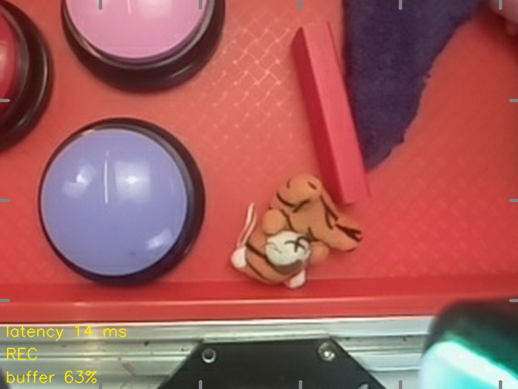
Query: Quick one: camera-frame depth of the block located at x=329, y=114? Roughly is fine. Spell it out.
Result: Ten inches.
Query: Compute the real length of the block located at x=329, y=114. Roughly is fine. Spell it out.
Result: Four inches.
